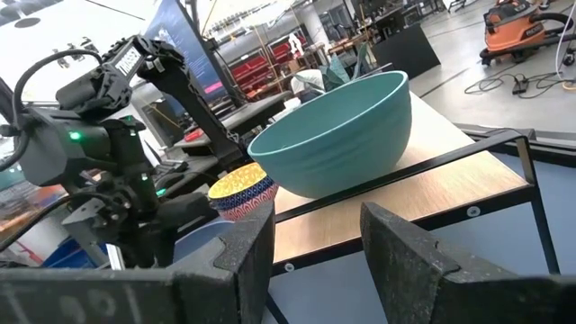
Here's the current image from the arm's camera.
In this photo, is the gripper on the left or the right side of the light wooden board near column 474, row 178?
left
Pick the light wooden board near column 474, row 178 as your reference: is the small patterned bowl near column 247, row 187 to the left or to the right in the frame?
left
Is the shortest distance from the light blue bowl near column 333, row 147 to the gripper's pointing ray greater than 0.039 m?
No
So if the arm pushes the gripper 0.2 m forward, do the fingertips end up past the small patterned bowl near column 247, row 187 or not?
No
